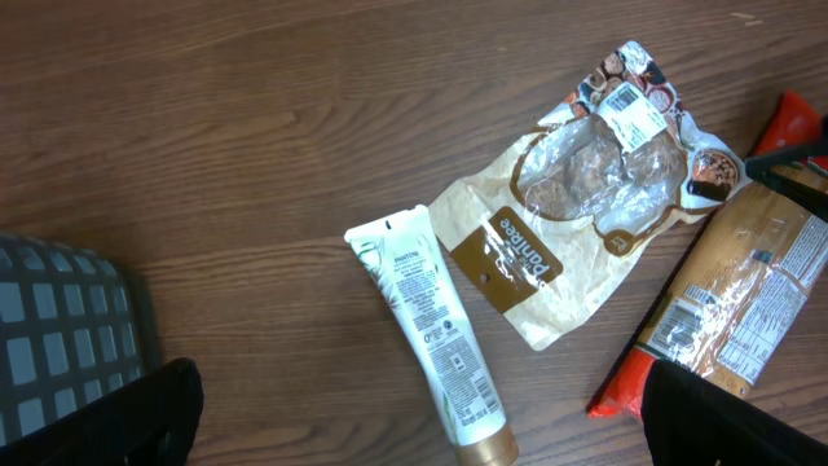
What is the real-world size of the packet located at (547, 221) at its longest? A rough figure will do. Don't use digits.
twenty-two centimetres
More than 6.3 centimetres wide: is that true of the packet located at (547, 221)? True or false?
true
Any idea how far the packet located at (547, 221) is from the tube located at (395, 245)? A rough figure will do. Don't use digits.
twelve centimetres
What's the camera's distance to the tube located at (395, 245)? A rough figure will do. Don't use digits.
thirty-four centimetres
